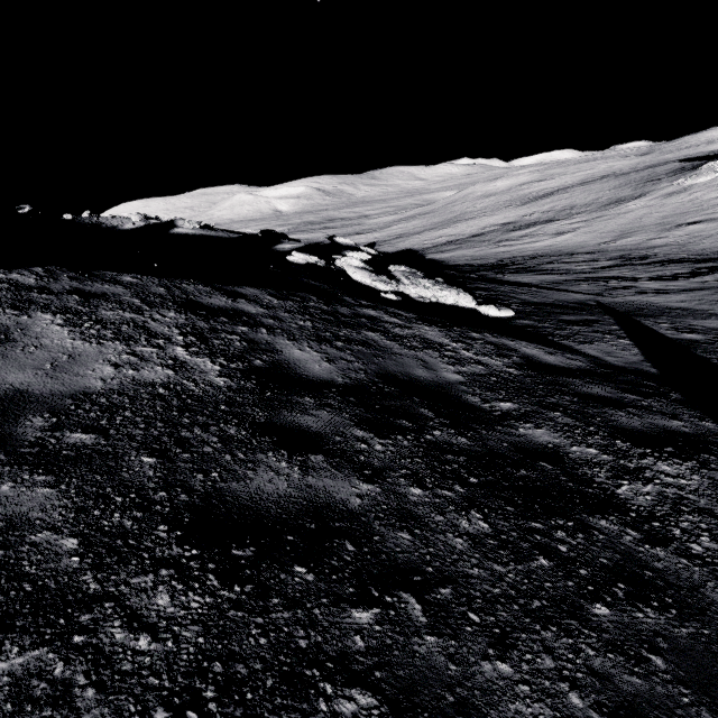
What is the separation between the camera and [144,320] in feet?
15.5

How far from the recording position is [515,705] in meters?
1.55

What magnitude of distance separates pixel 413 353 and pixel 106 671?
486cm

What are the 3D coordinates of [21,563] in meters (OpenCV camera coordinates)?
(-1.65, 1.00, 1.76)

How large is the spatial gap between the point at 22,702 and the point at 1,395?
265 cm

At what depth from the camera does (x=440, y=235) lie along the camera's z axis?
148 ft

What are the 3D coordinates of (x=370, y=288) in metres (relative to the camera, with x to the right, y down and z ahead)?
(0.34, -1.99, 10.21)

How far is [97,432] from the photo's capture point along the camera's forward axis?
278 cm

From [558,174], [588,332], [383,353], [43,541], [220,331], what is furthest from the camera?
[558,174]

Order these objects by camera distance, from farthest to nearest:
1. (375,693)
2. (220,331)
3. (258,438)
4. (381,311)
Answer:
(381,311), (220,331), (258,438), (375,693)

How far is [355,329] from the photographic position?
6160mm

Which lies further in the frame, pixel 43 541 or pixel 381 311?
pixel 381 311

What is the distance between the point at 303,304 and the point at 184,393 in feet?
11.7

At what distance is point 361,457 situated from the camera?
3043mm

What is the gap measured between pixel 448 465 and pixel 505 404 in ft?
5.77

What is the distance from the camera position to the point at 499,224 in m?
39.5

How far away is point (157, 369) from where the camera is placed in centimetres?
381

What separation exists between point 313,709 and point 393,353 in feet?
14.5

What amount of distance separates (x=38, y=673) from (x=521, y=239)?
114 feet

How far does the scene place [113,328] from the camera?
438cm

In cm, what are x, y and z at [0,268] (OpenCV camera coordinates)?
(-517, -130, 518)

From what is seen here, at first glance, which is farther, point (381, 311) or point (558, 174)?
point (558, 174)

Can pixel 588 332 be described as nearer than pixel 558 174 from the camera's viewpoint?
Yes
